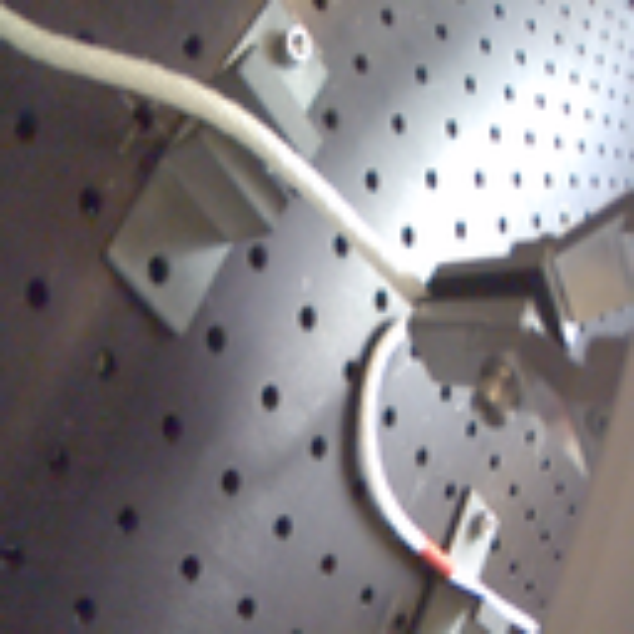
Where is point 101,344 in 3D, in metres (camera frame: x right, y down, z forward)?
(-0.063, 0.005, 0.140)

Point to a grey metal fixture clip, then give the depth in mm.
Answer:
[195, 220], 152 mm

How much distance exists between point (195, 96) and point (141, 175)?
3.8cm

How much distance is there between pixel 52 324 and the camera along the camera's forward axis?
13.1 centimetres

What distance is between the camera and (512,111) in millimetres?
262

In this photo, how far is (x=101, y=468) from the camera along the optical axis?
0.140 metres

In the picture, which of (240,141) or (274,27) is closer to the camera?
(240,141)

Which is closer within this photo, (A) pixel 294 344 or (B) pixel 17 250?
(B) pixel 17 250

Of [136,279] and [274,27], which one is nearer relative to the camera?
[136,279]

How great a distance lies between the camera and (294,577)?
18.1 centimetres

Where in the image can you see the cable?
(235, 136)

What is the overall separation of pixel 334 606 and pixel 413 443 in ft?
0.202

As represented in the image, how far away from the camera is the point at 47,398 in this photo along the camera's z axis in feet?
0.427

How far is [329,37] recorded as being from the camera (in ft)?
0.612

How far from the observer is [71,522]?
13.4 cm

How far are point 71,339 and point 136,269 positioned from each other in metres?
0.024

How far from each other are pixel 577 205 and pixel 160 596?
0.294 meters

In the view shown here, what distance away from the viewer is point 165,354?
0.152 m

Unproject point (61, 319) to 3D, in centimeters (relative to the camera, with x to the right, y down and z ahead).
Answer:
(-7.2, 0.0, 13.3)
